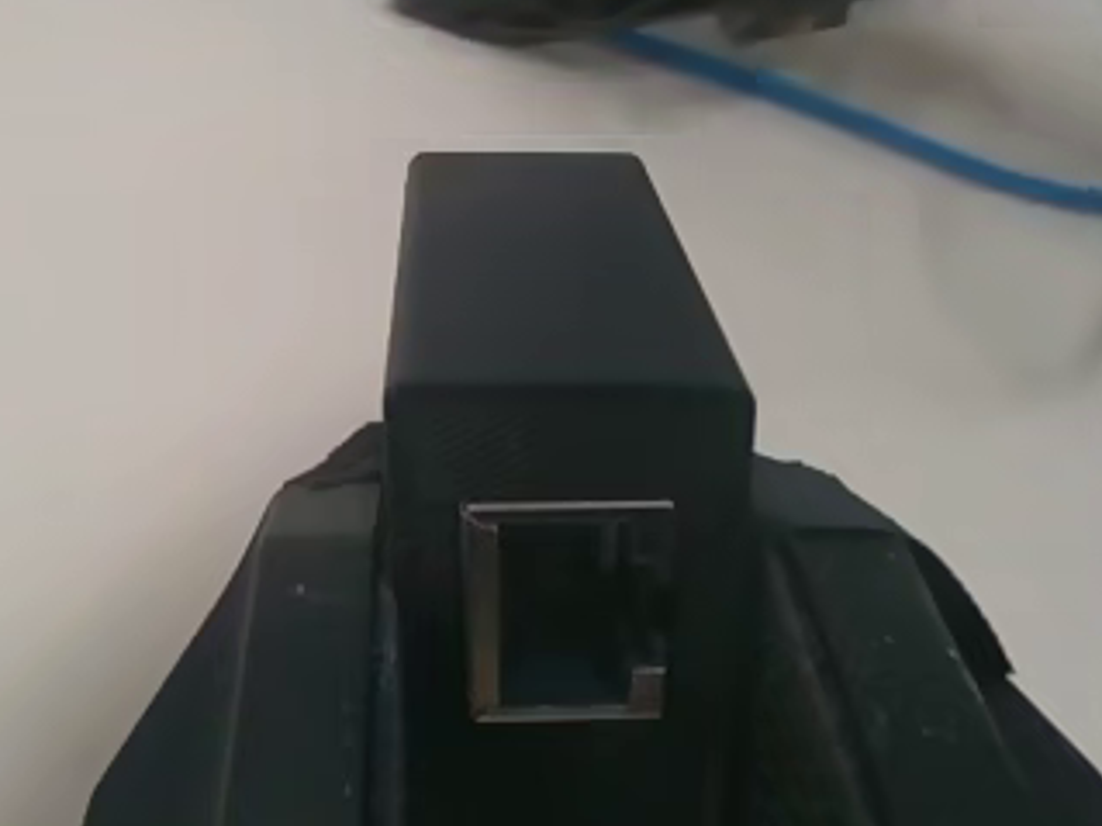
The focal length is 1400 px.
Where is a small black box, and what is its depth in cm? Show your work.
Pixel: (564, 537)
Edge pixels: (401, 652), (739, 645)
Apparent span = √((739 − 401)² + (652 − 645)²) = 338 px
True span ≈ 1.8 cm
Depth = focal length × true span ÷ apparent span = 1400 × 1.8 ÷ 338 = 7.5 cm
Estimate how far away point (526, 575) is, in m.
0.072
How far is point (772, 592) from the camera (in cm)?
7.4
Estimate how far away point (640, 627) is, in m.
0.073
